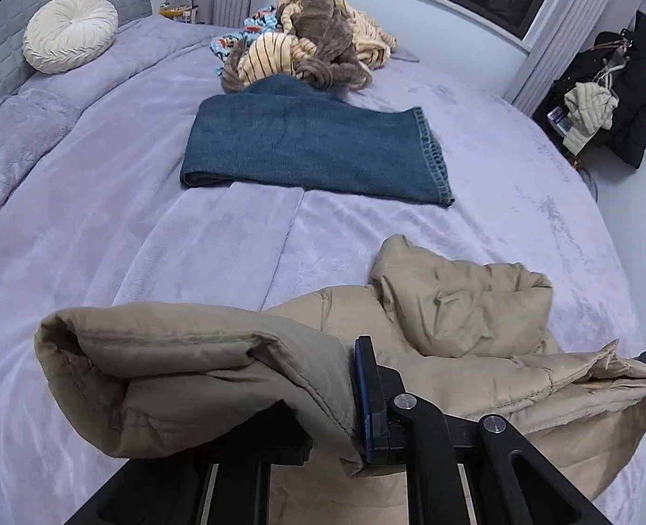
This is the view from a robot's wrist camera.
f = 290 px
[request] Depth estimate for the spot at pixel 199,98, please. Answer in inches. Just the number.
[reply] 18.8
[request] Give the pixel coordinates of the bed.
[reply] 101,241
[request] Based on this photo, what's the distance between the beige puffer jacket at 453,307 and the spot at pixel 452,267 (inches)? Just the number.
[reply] 2.7
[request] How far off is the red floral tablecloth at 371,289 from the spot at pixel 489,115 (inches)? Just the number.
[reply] red floral tablecloth not found
